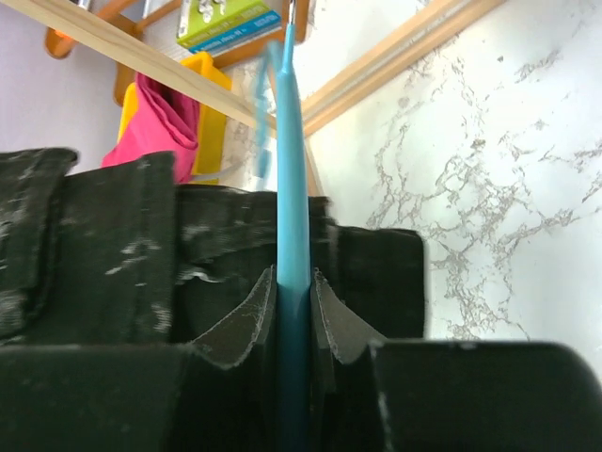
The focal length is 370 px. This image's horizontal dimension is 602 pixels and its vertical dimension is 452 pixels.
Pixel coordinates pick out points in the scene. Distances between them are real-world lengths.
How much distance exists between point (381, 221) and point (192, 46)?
1.452ft

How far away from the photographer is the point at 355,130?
1.421 ft

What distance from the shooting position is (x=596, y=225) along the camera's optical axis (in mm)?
282

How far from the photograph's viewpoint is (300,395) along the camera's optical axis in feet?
0.350

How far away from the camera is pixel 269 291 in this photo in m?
0.117

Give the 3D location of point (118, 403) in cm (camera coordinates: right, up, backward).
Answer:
(-1.5, -1.5, -3.1)

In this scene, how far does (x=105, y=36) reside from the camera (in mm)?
280

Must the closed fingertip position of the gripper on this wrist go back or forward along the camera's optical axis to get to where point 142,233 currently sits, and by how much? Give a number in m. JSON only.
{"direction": "forward", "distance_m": 0.026}

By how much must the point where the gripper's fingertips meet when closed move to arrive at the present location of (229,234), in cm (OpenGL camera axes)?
(-3.3, 1.7, -3.4)

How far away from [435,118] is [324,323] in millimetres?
341

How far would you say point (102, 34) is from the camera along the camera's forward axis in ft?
0.912

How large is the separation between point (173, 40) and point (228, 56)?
20.0cm

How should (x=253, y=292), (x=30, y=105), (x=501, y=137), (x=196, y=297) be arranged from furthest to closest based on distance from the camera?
(x=30, y=105) > (x=501, y=137) > (x=196, y=297) > (x=253, y=292)

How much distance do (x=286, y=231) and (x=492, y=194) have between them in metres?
0.271

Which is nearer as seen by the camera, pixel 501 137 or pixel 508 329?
pixel 508 329

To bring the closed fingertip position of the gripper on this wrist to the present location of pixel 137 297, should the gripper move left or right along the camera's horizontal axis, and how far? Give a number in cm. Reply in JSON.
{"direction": "left", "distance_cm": 7.2}

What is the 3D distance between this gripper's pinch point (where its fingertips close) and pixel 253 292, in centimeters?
3.5

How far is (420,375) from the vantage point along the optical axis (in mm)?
32

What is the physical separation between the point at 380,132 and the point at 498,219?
0.517 feet

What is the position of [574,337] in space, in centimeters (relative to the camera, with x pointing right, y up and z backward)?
(21.3, -8.6, -28.1)

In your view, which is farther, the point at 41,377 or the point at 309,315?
the point at 309,315

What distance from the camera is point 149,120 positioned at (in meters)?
0.466

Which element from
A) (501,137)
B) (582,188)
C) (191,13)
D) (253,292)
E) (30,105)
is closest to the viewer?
(253,292)

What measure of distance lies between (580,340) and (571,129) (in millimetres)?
169

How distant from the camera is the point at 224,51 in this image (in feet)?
1.927

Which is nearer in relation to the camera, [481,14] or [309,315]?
[309,315]

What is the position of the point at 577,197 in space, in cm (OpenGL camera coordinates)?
(22.3, 2.4, -29.2)
